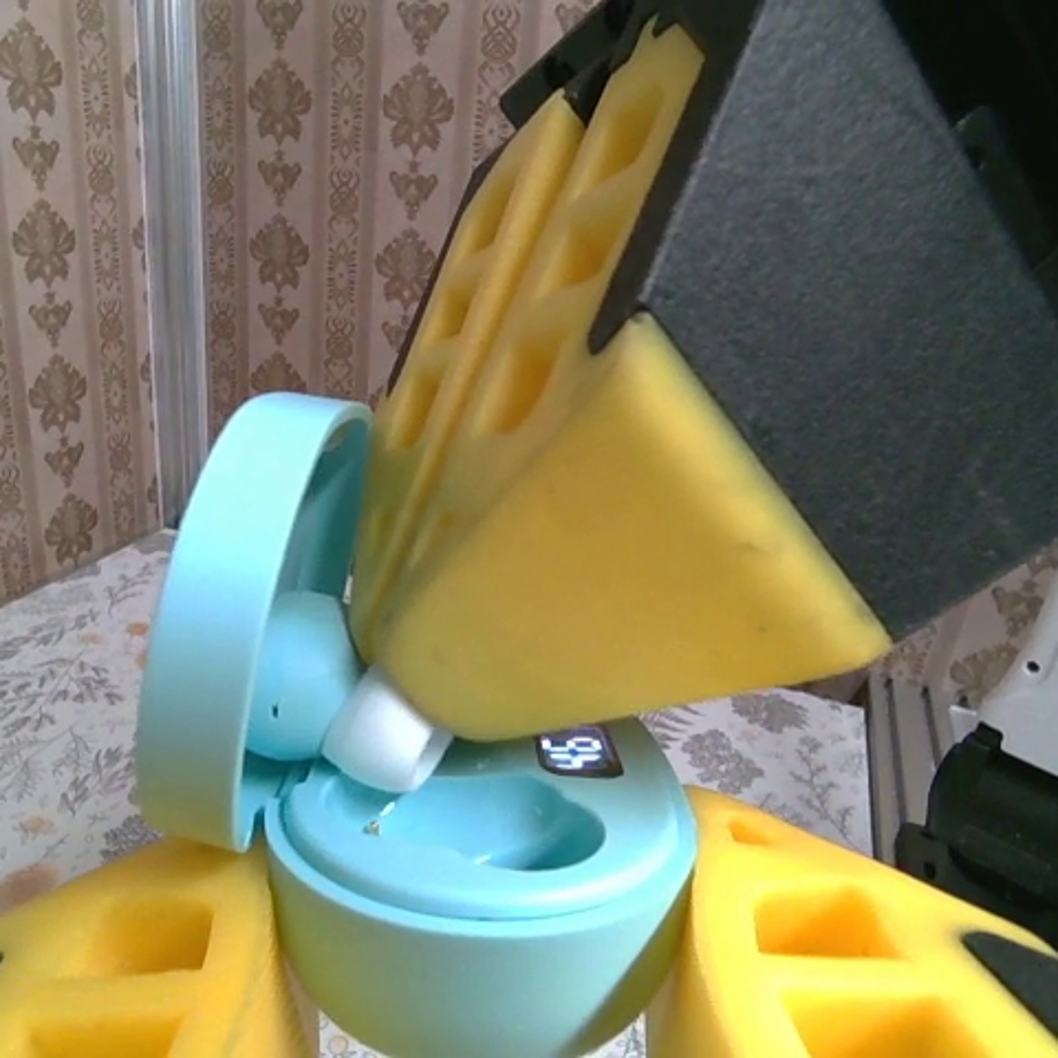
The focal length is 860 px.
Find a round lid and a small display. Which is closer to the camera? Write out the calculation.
Round lid: at (250, 660), depth ~ 6.7 cm
Small display: at (578, 750), depth ~ 9.1 cm
Depths: 6.7 < 9.1
Closer to the camera: round lid
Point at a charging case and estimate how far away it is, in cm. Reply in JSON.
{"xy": [490, 909], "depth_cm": 6.7}
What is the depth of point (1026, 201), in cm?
7.9
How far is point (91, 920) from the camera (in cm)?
7.1
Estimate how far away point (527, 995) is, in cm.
6.8
